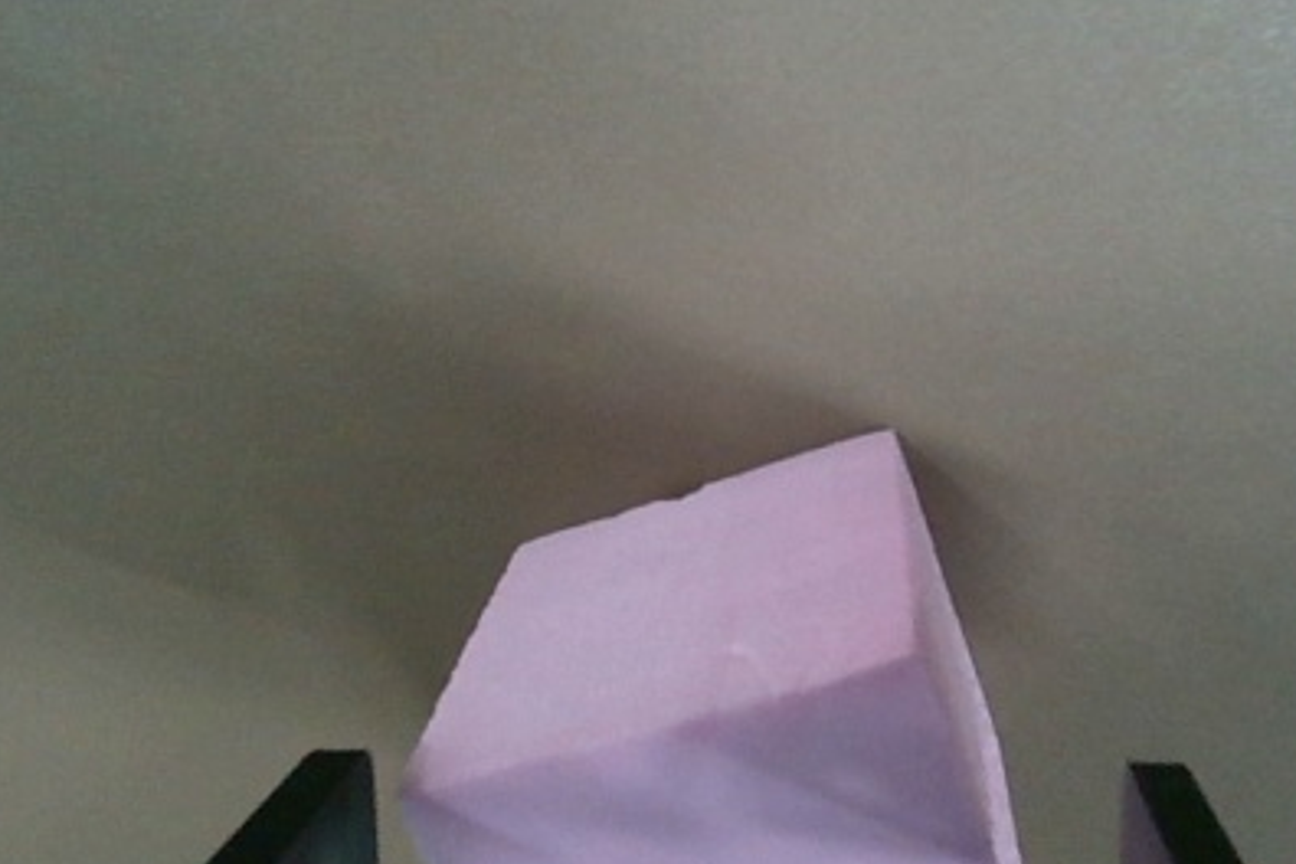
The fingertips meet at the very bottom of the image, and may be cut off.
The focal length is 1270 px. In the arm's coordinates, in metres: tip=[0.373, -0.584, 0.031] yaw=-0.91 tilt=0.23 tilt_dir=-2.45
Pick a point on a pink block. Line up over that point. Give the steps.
Pink block: at (708, 806)
Going straight down, the gripper lands at: (752, 824)
Error right in the picture: about -0.002 m
Error up in the picture: about 0.025 m
Picture right, in the arm's axes = (cos(yaw), sin(yaw)) = (cos(-0.91), sin(-0.91)) = (0.614, -0.790)
Picture up, in the arm's axes = (-sin(yaw), cos(yaw)) = (0.790, 0.614)
Move = error right * picture right + error up * picture up = -0.002 * (0.614, -0.790) + 0.025 * (0.790, 0.614) = (0.019, 0.017) m
Goal = tip + move = (0.373, -0.584) + (0.019, 0.017) = (0.392, -0.567) m
Length of the move = sqrt(0.019^2 + 0.017^2) = 0.025 m
Lined up already (within 0.02 m)? 0.025 >= 0.02, so no
